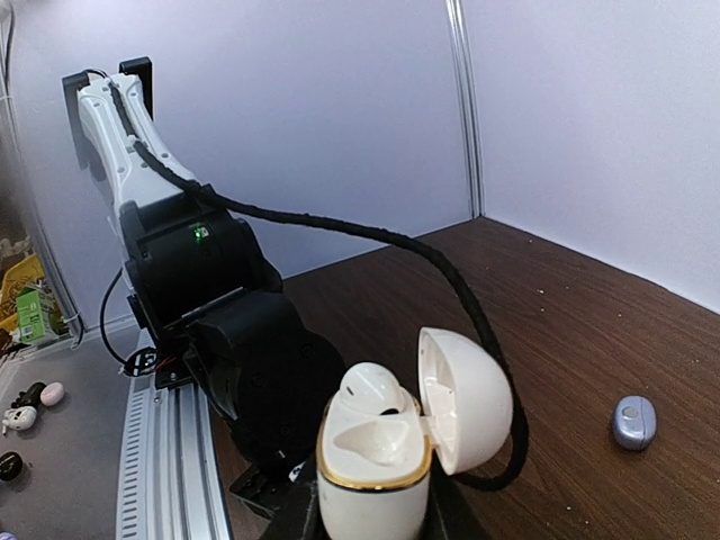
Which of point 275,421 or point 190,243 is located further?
point 190,243

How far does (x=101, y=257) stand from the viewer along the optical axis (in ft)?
2.131

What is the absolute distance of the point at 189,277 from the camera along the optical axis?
201 mm

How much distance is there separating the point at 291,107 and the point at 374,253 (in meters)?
0.355

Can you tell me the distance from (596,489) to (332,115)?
0.774 meters

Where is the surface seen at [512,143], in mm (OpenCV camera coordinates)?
(337, -283, 799)

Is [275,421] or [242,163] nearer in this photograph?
[275,421]

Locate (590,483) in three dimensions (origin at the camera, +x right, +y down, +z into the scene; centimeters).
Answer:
(20.6, 19.8, 26.9)

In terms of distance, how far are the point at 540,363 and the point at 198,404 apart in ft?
1.449

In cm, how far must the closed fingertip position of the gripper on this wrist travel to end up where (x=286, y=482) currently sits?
16.9

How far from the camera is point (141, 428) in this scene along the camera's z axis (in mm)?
411

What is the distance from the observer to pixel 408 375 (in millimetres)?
457

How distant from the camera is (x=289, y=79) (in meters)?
0.697

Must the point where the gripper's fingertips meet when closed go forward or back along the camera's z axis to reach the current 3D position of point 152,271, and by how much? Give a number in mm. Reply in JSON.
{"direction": "forward", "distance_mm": 95}

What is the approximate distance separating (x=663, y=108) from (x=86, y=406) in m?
1.017

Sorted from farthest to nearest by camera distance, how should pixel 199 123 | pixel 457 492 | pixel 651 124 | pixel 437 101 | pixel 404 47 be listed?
pixel 437 101 → pixel 404 47 → pixel 199 123 → pixel 651 124 → pixel 457 492

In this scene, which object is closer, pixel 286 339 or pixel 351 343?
pixel 286 339

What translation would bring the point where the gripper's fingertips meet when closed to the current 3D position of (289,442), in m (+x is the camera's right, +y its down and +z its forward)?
(-0.036, 0.024, 0.065)

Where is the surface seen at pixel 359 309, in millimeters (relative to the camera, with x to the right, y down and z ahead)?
(-9, 69, 619)

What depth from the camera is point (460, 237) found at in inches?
32.98

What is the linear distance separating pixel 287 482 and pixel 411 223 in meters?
0.763

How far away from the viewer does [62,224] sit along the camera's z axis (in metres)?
0.593

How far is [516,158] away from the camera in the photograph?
80.1cm

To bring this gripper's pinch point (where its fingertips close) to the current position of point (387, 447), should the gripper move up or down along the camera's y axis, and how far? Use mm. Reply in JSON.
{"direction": "up", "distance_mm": 18}

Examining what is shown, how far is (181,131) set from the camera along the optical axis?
25.37 inches

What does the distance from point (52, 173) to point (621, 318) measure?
3.354 ft

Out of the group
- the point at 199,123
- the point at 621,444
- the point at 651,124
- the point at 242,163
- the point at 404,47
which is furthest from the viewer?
the point at 404,47
